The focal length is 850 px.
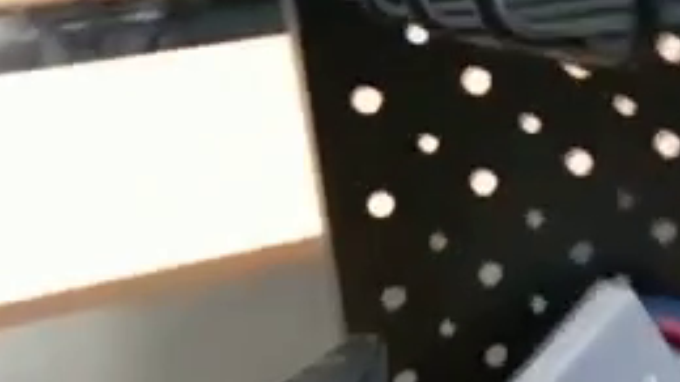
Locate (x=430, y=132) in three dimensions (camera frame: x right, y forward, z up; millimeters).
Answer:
(21, 200, 14)

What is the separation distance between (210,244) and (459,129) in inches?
24.91

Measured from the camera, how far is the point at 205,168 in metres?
0.960

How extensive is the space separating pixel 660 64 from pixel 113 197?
2.585ft

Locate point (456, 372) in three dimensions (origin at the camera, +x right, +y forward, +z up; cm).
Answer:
(3.1, 22.2, -4.8)

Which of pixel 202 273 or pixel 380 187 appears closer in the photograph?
pixel 380 187

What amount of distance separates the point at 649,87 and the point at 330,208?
3.38 inches

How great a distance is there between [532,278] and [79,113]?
1.019 meters

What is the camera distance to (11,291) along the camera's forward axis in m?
0.800

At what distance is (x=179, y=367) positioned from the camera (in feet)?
5.888

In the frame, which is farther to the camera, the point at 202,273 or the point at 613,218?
the point at 202,273

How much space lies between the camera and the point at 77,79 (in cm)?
128.0

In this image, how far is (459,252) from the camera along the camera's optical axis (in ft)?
0.694

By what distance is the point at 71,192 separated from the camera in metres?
0.960

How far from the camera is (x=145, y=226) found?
867 mm

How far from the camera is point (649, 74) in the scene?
0.206 m

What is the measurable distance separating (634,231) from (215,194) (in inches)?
27.84

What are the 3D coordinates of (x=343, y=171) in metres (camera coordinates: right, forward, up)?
(0.002, 0.199, 0.004)

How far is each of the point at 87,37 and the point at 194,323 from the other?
0.947 m

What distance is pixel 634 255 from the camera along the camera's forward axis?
22.3cm
